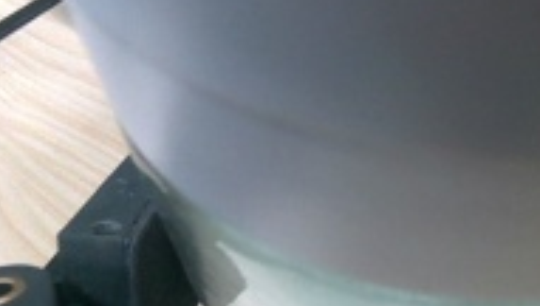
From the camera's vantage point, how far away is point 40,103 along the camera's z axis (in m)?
0.383

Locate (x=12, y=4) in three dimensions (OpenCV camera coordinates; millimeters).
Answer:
(-174, -102, 436)

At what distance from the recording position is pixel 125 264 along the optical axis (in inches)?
2.96

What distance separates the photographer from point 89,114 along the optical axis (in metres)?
0.378

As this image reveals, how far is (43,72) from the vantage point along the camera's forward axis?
1.308 ft

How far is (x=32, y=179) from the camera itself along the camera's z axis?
0.350 m

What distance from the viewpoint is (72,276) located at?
7.6 cm

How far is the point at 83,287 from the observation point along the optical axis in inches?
3.01

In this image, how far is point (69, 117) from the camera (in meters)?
0.377

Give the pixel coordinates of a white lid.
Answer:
(473,41)

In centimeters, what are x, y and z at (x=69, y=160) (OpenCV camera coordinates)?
(-11.1, 0.3, 35.9)
